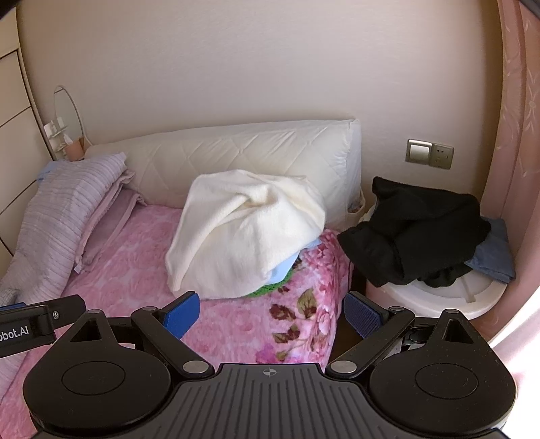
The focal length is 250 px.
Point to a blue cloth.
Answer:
[496,253]

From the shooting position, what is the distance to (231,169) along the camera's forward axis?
0.76m

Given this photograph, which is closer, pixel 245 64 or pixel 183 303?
pixel 183 303

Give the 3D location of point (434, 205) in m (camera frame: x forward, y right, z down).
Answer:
(0.499, 0.385, -0.075)

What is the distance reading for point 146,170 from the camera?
0.91 meters

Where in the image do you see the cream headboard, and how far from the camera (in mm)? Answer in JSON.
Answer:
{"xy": [242, 152], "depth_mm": 739}

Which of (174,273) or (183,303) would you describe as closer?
(183,303)

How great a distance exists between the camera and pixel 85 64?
0.84 meters

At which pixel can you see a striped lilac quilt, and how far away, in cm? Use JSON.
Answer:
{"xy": [64, 216], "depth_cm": 68.0}

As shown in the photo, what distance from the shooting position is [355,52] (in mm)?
574

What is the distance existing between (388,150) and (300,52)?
1.412 feet

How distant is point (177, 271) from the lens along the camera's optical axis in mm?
580

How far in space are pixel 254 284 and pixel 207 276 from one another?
120 millimetres

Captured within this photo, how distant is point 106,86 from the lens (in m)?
0.91

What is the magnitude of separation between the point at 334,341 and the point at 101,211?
98.1 cm

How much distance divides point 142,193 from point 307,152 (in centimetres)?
72.9

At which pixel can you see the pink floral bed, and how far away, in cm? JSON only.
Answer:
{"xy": [141, 256], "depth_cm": 79.8}

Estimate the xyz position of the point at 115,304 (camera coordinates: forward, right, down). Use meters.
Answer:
(0.667, -0.482, 0.210)

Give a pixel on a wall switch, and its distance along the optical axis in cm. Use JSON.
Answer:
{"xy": [425, 153], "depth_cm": 70.1}

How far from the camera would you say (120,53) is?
30.32 inches

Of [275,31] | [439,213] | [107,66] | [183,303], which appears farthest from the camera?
[107,66]

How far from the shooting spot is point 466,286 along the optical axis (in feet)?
1.55

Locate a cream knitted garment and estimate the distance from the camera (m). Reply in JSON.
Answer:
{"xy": [242, 232], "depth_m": 0.535}
